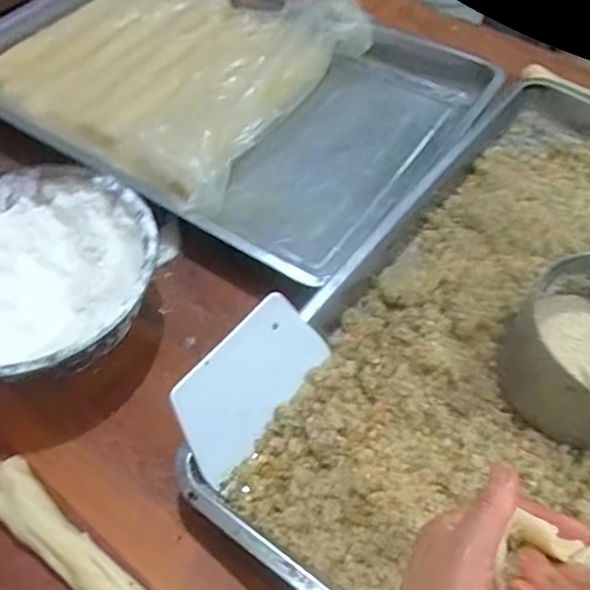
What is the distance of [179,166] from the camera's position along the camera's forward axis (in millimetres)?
565

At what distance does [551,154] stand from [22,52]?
65.3 centimetres

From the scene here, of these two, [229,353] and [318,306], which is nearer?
[229,353]

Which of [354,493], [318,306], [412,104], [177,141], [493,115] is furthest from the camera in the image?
[412,104]

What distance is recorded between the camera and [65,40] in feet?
2.451

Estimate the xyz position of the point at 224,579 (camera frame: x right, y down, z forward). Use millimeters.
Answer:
(-53, 215, 412)

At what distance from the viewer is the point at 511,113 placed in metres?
0.646

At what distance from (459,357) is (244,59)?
0.465m

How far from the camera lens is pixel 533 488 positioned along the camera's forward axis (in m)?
0.421

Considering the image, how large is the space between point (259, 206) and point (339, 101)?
0.193 m

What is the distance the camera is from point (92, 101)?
2.240 feet

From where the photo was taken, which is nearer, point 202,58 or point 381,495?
point 381,495

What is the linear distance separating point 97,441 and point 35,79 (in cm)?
48.5

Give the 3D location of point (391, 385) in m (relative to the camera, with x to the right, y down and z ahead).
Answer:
(0.078, 0.074, 0.460)

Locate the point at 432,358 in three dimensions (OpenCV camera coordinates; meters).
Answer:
(0.110, 0.051, 0.452)

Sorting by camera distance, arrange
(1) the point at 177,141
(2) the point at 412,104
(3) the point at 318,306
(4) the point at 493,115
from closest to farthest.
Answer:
1. (3) the point at 318,306
2. (1) the point at 177,141
3. (4) the point at 493,115
4. (2) the point at 412,104

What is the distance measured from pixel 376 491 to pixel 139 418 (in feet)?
0.705

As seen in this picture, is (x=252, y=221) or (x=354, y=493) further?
(x=252, y=221)

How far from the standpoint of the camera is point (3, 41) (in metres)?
0.740

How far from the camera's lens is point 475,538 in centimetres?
28.7

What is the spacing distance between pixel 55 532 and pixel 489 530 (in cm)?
30.1

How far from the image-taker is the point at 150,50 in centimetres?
73.7

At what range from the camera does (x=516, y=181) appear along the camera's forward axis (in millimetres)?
587
